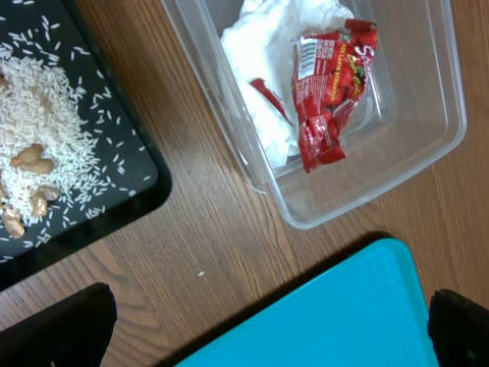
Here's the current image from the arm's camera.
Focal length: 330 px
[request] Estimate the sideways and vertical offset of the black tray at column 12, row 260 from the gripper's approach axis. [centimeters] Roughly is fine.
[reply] 22 left, 11 down
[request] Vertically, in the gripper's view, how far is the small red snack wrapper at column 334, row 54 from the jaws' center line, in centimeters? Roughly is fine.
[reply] 5 up
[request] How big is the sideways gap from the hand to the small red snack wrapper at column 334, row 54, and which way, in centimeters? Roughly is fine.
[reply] 5 right
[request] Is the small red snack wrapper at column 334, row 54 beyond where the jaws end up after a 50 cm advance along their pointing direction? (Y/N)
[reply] N
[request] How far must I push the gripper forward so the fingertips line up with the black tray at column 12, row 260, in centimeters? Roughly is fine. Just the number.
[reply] 15
